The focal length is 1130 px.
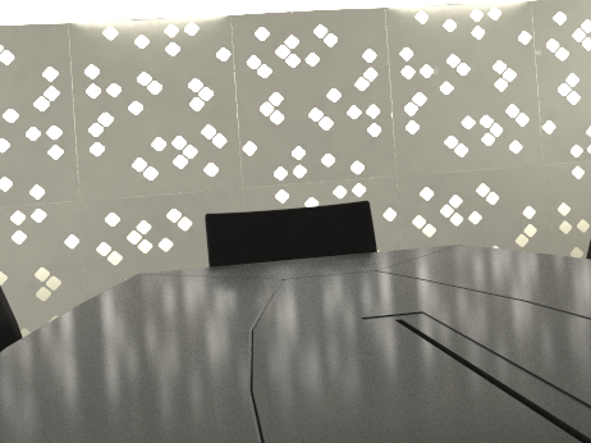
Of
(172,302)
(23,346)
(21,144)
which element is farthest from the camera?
(21,144)

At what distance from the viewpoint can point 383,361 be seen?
1.32m

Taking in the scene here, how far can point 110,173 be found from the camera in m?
4.21

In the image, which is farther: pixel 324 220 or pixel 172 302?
pixel 324 220

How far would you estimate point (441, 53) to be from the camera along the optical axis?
4.37 m

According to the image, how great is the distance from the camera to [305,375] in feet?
4.20

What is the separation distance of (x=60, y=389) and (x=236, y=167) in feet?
9.79

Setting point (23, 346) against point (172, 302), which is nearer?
point (23, 346)

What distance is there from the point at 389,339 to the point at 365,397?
1.02ft

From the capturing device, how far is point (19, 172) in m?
4.19

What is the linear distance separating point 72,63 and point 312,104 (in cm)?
90

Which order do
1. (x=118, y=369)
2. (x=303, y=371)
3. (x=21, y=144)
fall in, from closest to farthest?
(x=303, y=371), (x=118, y=369), (x=21, y=144)

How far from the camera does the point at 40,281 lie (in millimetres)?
4211

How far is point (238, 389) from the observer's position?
1236 mm

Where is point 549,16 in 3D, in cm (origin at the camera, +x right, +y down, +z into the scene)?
(101, -81, 440)

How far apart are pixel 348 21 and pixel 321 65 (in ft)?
0.66

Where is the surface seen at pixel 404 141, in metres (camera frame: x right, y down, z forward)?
(0.42, -0.31, 4.36)

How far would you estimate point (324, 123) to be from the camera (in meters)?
4.45

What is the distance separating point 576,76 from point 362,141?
2.97 feet

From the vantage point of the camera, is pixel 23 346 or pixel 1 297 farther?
pixel 1 297

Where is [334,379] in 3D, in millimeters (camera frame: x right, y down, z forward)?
(43, 170, 1247)

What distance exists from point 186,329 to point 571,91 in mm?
3111

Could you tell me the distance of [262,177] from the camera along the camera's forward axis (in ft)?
14.1
